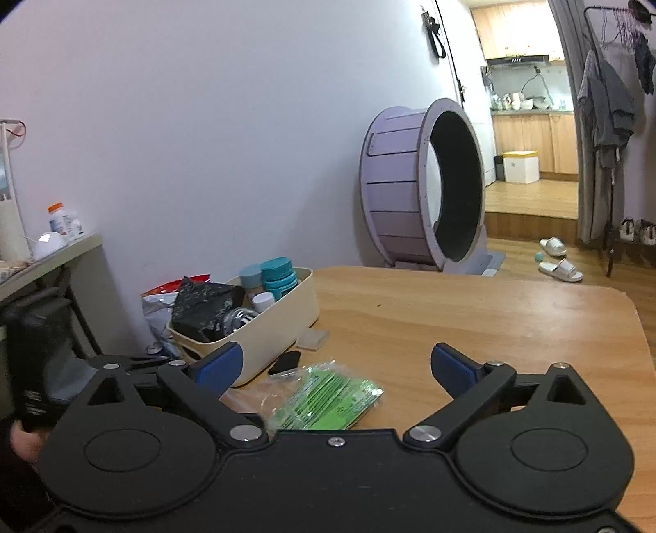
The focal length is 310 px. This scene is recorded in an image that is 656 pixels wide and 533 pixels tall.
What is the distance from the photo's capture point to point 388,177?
3.685 ft

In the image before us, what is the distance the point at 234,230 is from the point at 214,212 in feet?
0.307

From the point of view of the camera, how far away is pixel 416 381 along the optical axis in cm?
28.6

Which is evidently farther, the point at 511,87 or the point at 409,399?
the point at 511,87

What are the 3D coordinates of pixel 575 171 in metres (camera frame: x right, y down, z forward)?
(2.469, -1.040, 2.314)

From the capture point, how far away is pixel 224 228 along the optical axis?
3.093 ft

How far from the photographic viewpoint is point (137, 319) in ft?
2.512

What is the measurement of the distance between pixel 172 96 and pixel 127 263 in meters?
0.517

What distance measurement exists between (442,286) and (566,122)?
3.182 m

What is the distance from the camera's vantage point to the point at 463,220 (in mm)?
1604

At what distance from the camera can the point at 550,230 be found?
63.99 inches

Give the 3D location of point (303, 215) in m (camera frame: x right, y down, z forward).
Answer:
(-0.126, -0.219, 1.165)

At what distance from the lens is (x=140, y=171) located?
2.335 feet

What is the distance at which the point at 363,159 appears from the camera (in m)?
1.181

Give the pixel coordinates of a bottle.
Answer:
[62, 224]

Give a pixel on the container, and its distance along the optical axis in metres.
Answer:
(283,320), 0.368 metres

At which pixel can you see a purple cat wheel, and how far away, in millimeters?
(422, 185), 1035 millimeters

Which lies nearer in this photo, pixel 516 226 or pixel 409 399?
pixel 409 399

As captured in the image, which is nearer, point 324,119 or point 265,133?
point 265,133

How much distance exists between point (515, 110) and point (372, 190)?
264.9 cm
